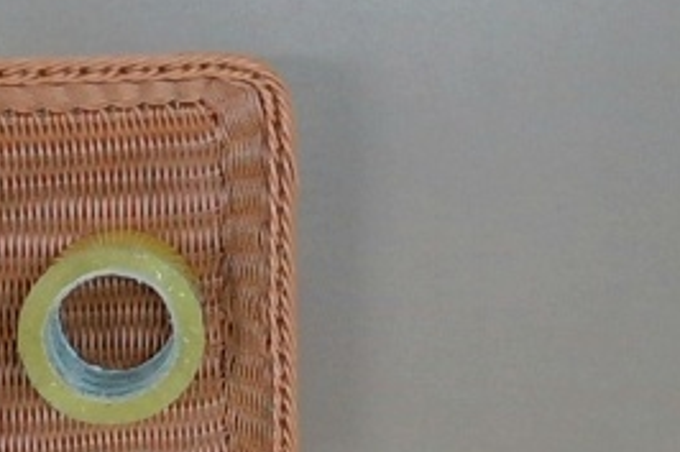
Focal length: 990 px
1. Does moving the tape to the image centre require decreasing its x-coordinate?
No.
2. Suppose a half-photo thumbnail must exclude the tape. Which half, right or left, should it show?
Right.
